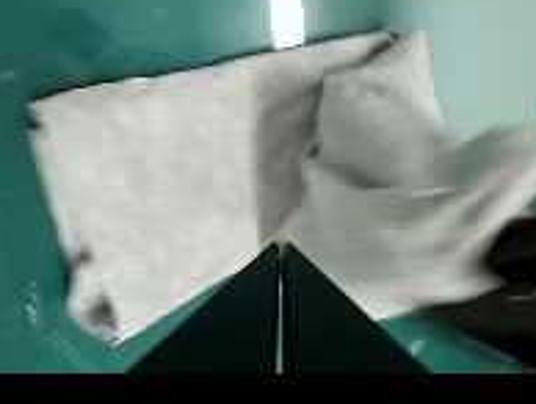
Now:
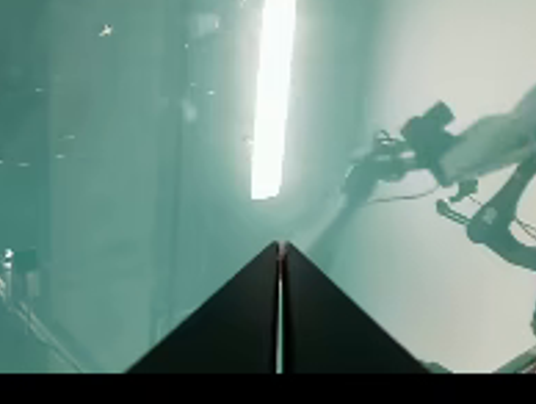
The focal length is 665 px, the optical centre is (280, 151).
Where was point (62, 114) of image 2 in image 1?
out of view
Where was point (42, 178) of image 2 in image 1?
out of view
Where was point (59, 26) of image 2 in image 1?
out of view
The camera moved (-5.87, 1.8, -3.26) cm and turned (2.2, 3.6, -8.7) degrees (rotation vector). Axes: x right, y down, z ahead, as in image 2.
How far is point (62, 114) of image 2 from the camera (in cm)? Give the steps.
Same point in image 1: out of view, so can't triangulate
Depth: about 36.6 cm
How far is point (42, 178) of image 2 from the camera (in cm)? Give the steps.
Same point in image 1: out of view, so can't triangulate
Depth: about 36.9 cm
